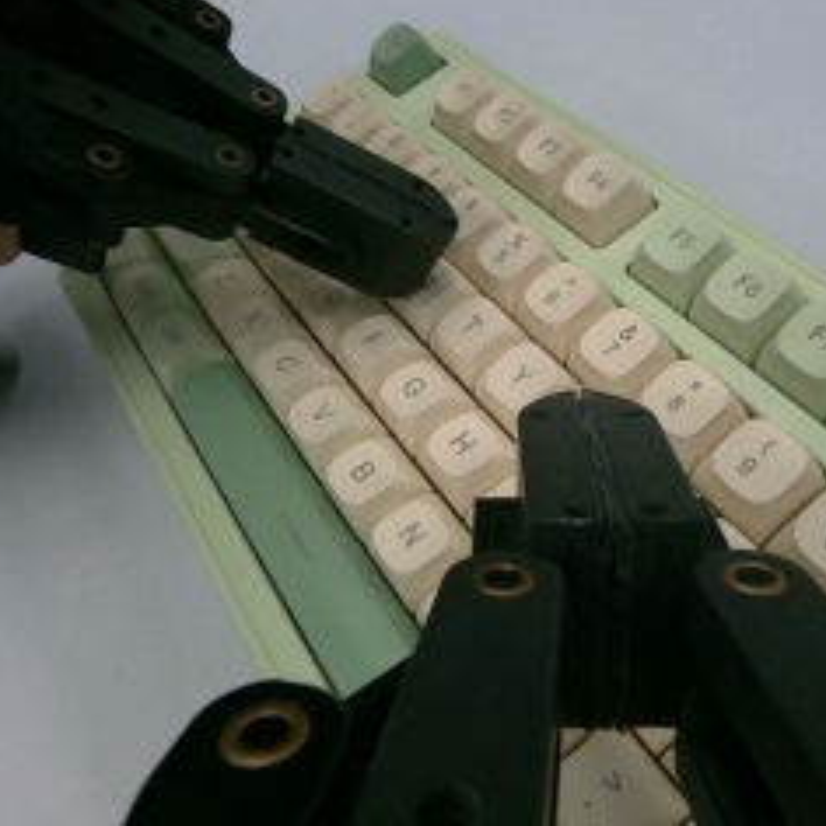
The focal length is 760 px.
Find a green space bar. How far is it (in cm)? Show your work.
Pixel: (358, 628)
Endpoints: (253, 542), (328, 497)
Size in pixels = sqrt((328 - 253)^2 + (542 - 497)^2) = 87 px
Real size: about 1.7 cm
Distance = focal length * real size / size in pixels = 760 * 1.7 / 87 = 14.9 cm
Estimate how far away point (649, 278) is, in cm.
16.9
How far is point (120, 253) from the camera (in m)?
0.22
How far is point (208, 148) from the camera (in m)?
0.14
